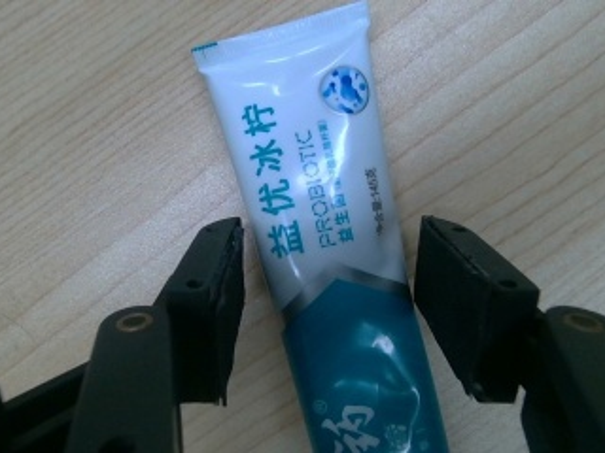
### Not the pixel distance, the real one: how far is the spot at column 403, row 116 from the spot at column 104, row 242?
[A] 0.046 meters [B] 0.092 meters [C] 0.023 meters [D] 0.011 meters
[B] 0.092 meters

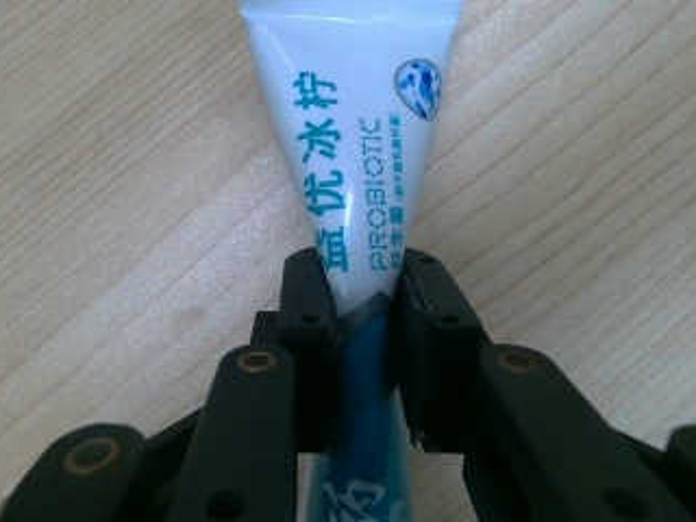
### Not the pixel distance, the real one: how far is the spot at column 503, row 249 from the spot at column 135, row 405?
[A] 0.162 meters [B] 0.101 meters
[B] 0.101 meters

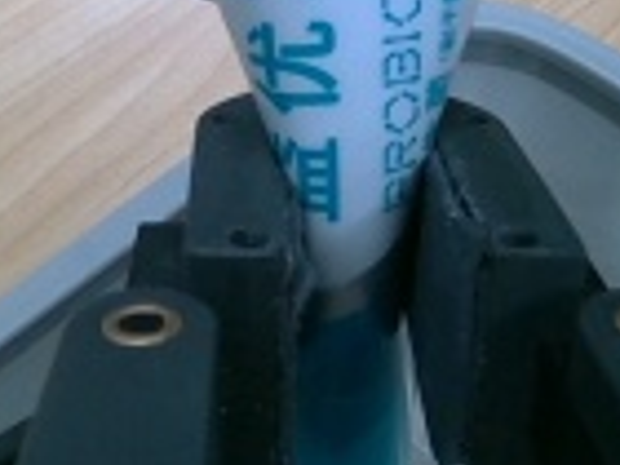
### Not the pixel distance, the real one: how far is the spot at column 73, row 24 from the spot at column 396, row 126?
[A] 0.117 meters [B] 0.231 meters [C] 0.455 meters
[B] 0.231 meters

